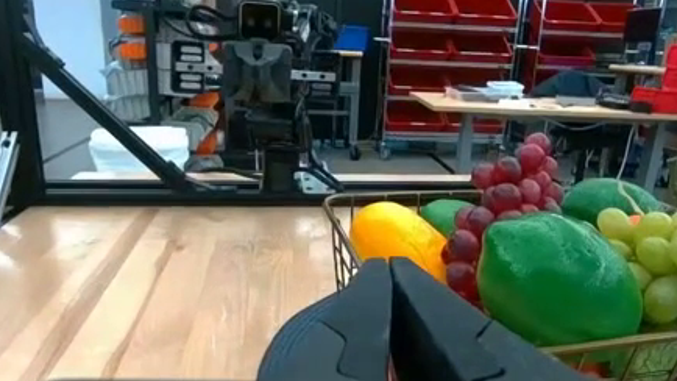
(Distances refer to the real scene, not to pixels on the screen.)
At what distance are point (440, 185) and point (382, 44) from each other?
3811mm

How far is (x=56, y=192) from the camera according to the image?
72.3cm

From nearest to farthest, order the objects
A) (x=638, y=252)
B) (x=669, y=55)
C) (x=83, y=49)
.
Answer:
(x=638, y=252), (x=669, y=55), (x=83, y=49)

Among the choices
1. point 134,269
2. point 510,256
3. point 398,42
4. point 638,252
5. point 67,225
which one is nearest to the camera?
point 510,256

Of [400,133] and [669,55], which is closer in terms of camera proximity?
[669,55]

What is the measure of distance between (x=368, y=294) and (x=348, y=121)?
4.580 m

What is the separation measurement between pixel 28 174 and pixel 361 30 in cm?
395.8

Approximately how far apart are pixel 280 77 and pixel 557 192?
0.306 m

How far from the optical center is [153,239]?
0.620 m

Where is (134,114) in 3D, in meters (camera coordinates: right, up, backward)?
(-1.072, 0.399, -2.642)

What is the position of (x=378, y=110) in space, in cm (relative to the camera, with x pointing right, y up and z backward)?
(36.5, 73.7, -463.3)

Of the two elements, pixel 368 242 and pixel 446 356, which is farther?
pixel 368 242

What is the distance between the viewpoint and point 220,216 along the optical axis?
2.323 feet

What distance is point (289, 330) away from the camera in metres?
0.434

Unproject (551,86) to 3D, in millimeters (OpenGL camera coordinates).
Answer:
(1374, 670, -3250)

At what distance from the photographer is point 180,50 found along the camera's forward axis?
0.554 m

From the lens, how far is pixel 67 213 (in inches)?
27.53

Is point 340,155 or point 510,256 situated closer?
point 510,256

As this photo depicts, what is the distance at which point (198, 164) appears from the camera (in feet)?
9.798

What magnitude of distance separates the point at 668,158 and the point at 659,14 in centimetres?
138.7

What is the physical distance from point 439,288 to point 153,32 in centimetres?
272.7

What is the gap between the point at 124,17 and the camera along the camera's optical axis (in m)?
2.515

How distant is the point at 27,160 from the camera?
27.37 inches
